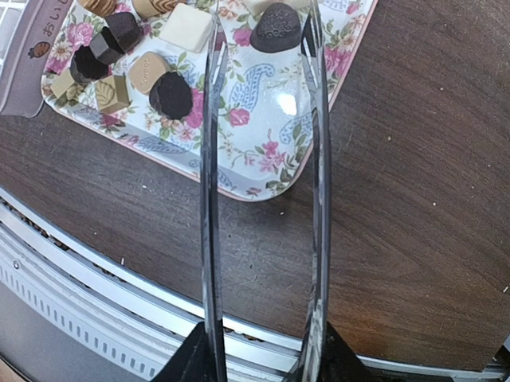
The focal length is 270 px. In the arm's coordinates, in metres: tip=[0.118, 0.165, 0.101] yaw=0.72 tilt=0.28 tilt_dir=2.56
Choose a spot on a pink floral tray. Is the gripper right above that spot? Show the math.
Pink floral tray: at (266, 121)
Spot straight below the gripper: (273, 248)
Gap right in the picture ≈ -0.002 m
Gap up in the picture ≈ 0.086 m
Picture right, in the arm's axes = (cos(yaw), sin(yaw)) = (cos(0.72), sin(0.72)) = (0.752, 0.659)
Picture up, in the arm's axes = (-sin(yaw), cos(yaw)) = (-0.659, 0.752)
Move = gap right * picture right + gap up * picture up = -0.002 * (0.752, 0.659) + 0.086 * (-0.659, 0.752) = (-0.058, 0.063) m
New position = tip + move = (0.118, 0.165) + (-0.058, 0.063) = (0.060, 0.228) m
Distance to move = sqrt((-0.058)^2 + 0.063^2) = 0.086 m
Lined up (within 0.02 m)? 0.086 >= 0.02, so no
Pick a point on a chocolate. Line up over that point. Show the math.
Chocolate: at (276, 33)
Spot straight below the gripper: (273, 248)
Gap right in the picture ≈ 0.007 m
Gap up in the picture ≈ 0.138 m
Picture right, in the arm's axes = (cos(yaw), sin(yaw)) = (cos(0.72), sin(0.72)) = (0.752, 0.659)
Picture up, in the arm's axes = (-sin(yaw), cos(yaw)) = (-0.659, 0.752)
Move = gap right * picture right + gap up * picture up = 0.007 * (0.752, 0.659) + 0.138 * (-0.659, 0.752) = (-0.086, 0.108) m
New position = tip + move = (0.118, 0.165) + (-0.086, 0.108) = (0.032, 0.273) m
Distance to move = sqrt((-0.086)^2 + 0.108^2) = 0.138 m
Lined up before moving (within 0.02 m)? 0.138 >= 0.02, so no
